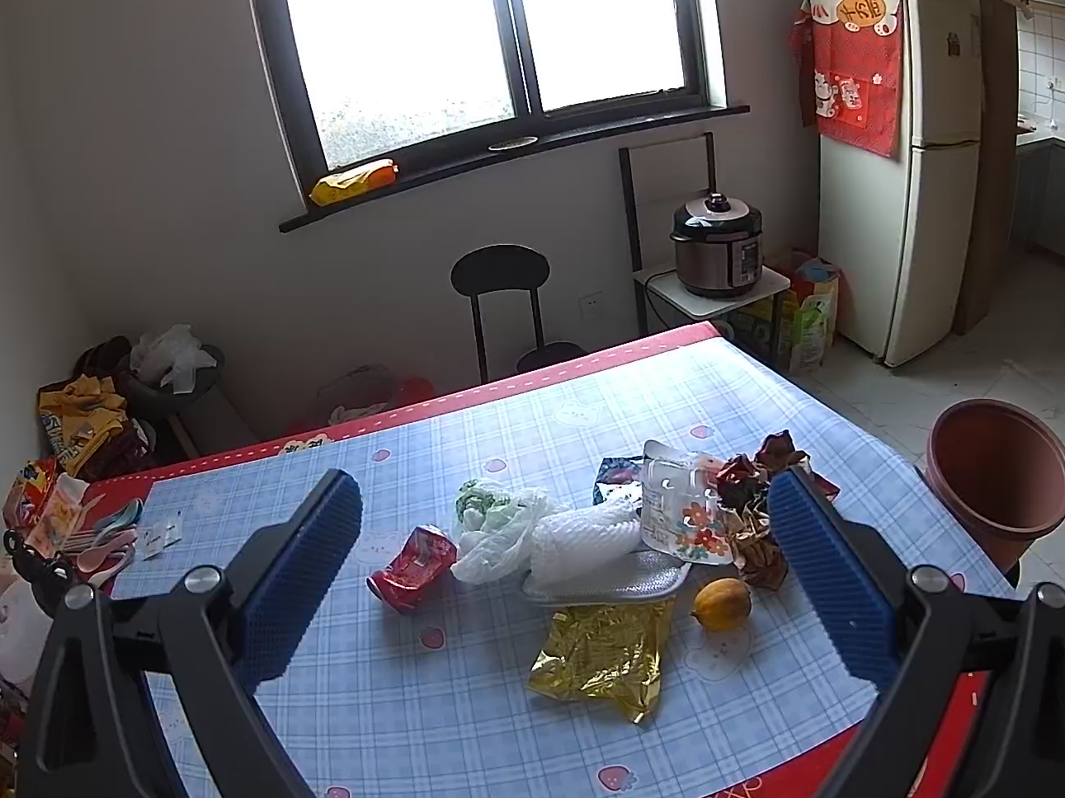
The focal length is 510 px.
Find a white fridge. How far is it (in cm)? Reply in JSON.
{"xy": [893, 219], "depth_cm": 144.2}
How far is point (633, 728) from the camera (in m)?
0.334
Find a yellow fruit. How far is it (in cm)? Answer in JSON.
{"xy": [723, 603], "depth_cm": 38.6}
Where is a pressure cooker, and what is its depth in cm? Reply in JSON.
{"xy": [714, 230], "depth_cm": 137.2}
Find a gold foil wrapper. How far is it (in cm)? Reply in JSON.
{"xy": [600, 650], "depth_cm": 39.3}
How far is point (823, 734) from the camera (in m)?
0.284
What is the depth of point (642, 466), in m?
0.575
